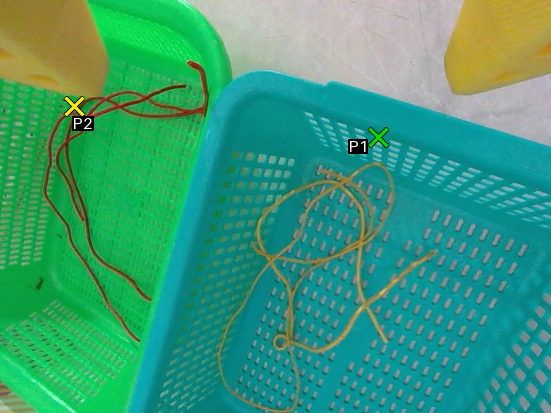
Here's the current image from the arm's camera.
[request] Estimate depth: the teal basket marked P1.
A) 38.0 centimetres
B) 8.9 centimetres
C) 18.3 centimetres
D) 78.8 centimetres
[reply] C
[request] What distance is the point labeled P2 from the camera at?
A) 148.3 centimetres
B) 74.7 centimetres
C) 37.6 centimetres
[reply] C
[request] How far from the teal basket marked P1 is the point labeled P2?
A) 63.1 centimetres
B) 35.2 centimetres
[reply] B
